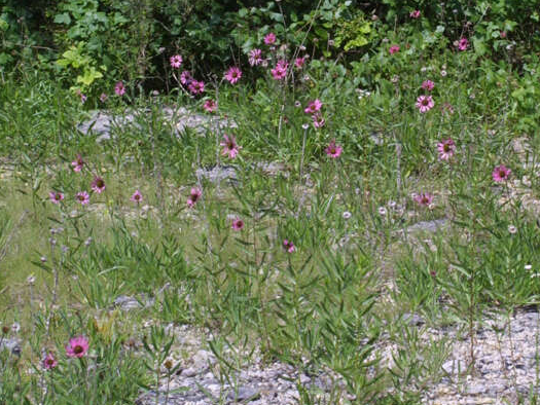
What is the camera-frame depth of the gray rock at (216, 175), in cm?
1077.3
